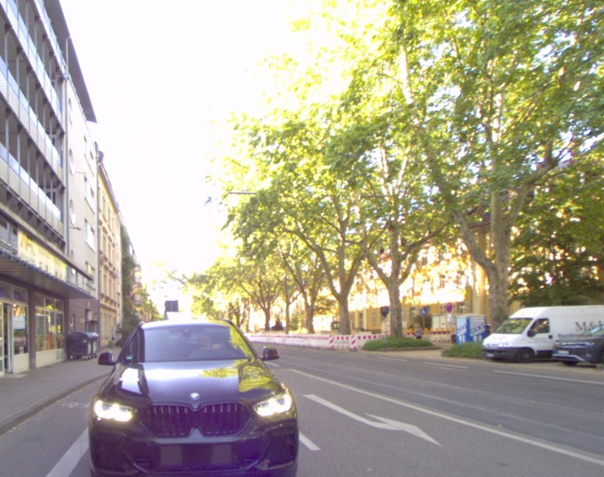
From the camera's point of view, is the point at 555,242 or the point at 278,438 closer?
the point at 278,438

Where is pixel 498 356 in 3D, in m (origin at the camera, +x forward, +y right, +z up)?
(22.74, 7.93, -5.17)

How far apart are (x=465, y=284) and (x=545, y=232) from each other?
12.6 metres

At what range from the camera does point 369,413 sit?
9.48 meters

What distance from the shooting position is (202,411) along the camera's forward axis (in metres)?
3.82

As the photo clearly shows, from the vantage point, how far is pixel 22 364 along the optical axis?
14.8m

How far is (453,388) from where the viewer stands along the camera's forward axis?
13.4 meters

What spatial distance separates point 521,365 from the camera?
22065 mm

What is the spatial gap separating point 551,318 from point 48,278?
19947 millimetres

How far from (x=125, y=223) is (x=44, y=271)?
144 ft

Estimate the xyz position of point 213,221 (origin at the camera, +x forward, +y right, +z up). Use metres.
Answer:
(77.96, -14.72, 2.70)

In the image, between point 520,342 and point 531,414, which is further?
point 520,342

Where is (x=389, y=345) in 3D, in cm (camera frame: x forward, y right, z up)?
(3490, 550, -739)

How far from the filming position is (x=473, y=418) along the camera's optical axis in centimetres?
892

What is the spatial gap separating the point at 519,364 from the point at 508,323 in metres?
1.98

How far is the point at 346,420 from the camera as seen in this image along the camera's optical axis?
8654 mm

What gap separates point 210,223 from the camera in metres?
78.1

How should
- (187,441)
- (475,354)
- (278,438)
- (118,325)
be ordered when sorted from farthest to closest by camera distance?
1. (118,325)
2. (475,354)
3. (278,438)
4. (187,441)

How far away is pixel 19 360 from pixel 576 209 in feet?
106

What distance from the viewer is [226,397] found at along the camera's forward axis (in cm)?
417

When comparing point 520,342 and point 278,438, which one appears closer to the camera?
point 278,438

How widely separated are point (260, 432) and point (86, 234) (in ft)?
92.4

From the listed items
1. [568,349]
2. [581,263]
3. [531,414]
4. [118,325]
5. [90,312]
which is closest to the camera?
[531,414]
